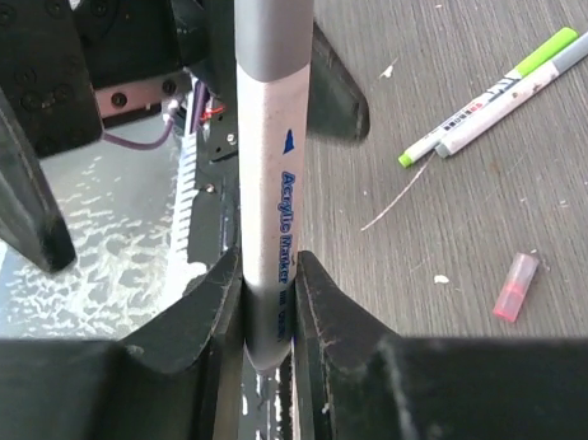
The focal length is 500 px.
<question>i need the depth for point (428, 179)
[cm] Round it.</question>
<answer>36 centimetres</answer>
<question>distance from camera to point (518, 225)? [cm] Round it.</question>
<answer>31 centimetres</answer>
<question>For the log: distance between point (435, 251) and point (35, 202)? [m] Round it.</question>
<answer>0.28 metres</answer>
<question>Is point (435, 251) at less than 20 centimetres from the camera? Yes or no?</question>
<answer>No</answer>
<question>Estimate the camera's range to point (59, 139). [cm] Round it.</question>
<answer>16 centimetres</answer>
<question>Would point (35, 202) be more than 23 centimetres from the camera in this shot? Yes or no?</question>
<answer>No</answer>
